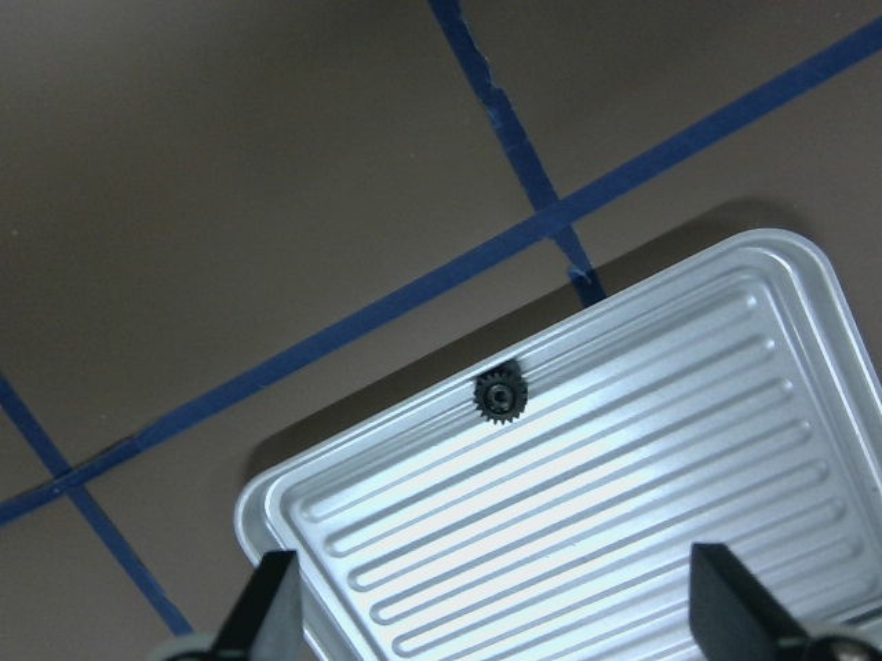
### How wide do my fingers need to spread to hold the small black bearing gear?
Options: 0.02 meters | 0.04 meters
0.02 meters

